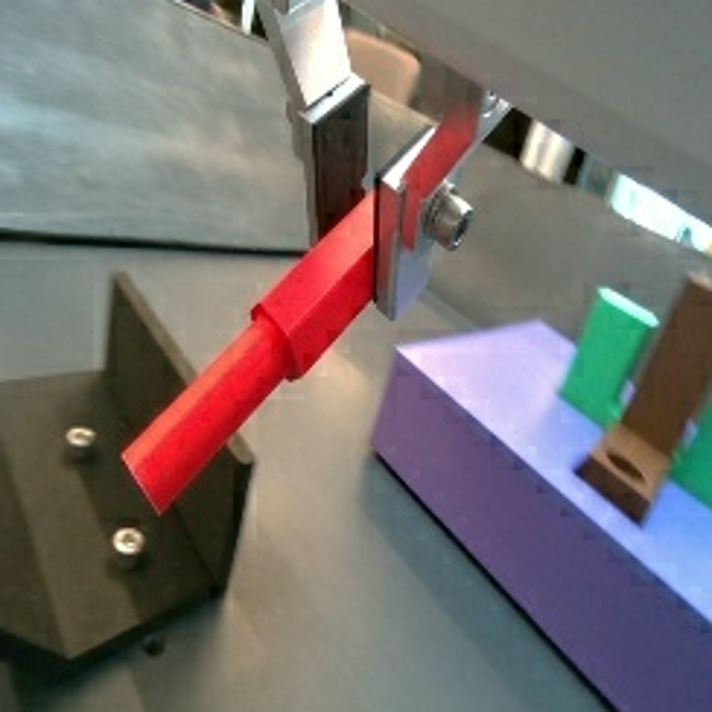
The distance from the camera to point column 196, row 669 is 15.0 centimetres.
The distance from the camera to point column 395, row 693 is 17.1 centimetres.
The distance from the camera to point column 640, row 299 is 45.4 centimetres.
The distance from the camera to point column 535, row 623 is 22.4 centimetres.
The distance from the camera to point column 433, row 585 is 21.9 centimetres.
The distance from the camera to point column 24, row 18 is 34.2 centimetres.
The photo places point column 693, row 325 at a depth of 24.2 centimetres.
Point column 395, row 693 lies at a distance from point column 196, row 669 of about 7.3 centimetres.
